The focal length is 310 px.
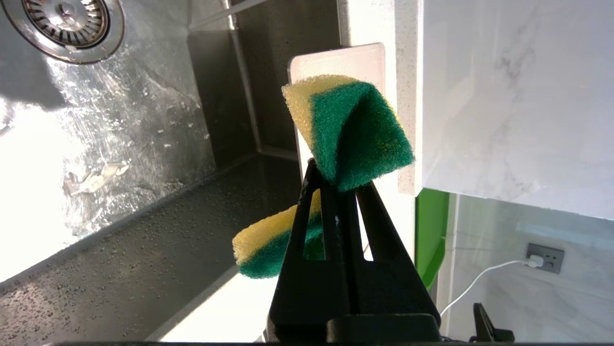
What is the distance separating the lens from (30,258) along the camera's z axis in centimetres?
36.0

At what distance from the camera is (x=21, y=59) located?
0.341 metres

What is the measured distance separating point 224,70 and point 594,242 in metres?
1.035

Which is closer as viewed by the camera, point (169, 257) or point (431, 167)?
point (169, 257)

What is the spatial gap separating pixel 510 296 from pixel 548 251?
0.235 metres

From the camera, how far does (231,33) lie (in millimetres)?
533

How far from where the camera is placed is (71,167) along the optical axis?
15.08 inches

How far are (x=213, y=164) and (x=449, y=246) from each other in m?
0.924

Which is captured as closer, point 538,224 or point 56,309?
point 56,309

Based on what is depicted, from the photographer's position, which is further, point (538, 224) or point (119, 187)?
point (538, 224)

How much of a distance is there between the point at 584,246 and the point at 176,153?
106.7 centimetres

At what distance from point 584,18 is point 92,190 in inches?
27.17

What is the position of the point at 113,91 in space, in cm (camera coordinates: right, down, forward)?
(-25.3, -11.3, 41.2)

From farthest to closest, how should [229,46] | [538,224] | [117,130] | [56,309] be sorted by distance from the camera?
[538,224]
[229,46]
[117,130]
[56,309]

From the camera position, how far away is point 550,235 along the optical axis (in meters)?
0.903

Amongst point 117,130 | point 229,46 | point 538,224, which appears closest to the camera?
point 117,130

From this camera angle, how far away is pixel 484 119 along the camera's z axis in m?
0.550

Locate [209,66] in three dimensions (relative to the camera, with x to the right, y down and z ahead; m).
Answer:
(-0.158, -0.182, 0.513)

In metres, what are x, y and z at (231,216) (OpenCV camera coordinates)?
(-0.101, 0.053, 0.425)

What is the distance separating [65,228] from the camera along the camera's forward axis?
38.2 cm

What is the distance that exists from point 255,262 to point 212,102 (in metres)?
0.443

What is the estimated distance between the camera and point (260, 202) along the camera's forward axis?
45.4 cm

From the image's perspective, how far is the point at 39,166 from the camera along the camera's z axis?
36.0 centimetres
